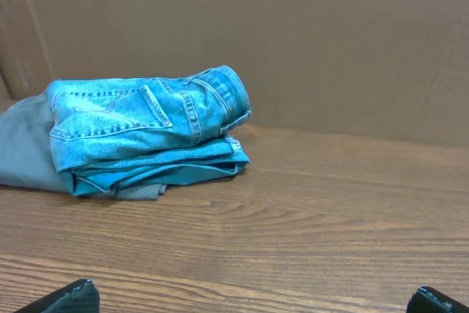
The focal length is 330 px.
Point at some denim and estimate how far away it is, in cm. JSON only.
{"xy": [112, 136], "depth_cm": 37.4}
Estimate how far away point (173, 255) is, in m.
0.326
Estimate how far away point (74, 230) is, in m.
0.346
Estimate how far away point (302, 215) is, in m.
0.395
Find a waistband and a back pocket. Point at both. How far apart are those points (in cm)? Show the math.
Waistband: at (220, 76), depth ≈ 42.9 cm
Back pocket: at (99, 114), depth ≈ 39.3 cm
Gap in the image plane ≈ 15.3 cm
Depth gap = 42.9 - 39.3 = 3.6 cm
Distance = √(gap in the image plane² + depth gap²) = √(15.3² + 3.6²) = 15.7 cm
